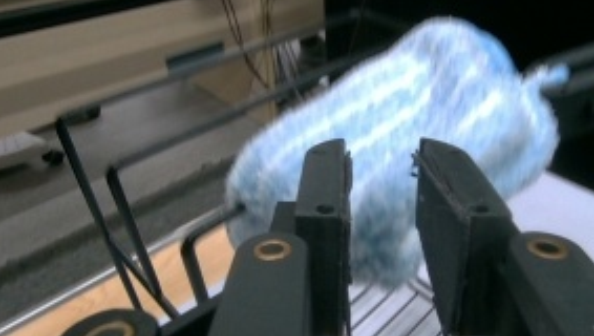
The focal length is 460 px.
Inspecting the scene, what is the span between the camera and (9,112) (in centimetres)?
125.0

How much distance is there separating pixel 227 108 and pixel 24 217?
85.2 centimetres

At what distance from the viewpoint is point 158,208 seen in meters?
1.496

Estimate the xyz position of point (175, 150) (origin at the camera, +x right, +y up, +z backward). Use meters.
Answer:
(-0.451, 0.068, -1.746)

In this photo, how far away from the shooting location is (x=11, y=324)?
1.181 meters

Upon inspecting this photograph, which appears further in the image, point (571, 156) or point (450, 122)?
point (571, 156)

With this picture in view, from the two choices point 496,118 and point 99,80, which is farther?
point 99,80

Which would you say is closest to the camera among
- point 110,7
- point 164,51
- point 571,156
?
point 110,7

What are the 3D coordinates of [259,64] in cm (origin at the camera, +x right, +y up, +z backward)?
(-13.8, 38.8, -170.0)

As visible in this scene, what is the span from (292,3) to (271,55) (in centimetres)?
20.2

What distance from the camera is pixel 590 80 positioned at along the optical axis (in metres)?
0.167

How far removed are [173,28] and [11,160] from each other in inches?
28.78

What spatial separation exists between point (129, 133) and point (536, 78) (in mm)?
1845

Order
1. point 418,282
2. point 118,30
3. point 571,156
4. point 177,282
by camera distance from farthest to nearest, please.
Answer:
point 118,30
point 571,156
point 177,282
point 418,282

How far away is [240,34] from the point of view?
156.8 centimetres

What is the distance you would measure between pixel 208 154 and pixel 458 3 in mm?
1014

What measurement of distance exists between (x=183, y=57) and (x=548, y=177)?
47.99 inches

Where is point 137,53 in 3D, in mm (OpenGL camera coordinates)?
(-476, 345, -1396)

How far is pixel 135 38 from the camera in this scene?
137.1 cm

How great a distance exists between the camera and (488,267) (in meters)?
0.069

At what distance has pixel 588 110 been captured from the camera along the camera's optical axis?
0.172 m

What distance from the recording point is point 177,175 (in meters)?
1.628

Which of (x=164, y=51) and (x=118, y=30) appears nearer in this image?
(x=118, y=30)
